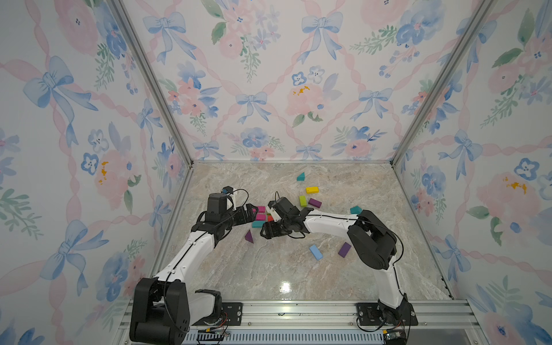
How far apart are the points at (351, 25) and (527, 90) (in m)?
0.557
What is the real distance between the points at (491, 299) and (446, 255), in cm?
20.8
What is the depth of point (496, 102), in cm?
68.2
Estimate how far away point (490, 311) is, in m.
0.698
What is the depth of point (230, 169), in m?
1.196
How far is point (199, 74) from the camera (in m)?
0.893
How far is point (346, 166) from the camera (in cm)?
122.1
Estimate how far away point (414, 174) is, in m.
1.098
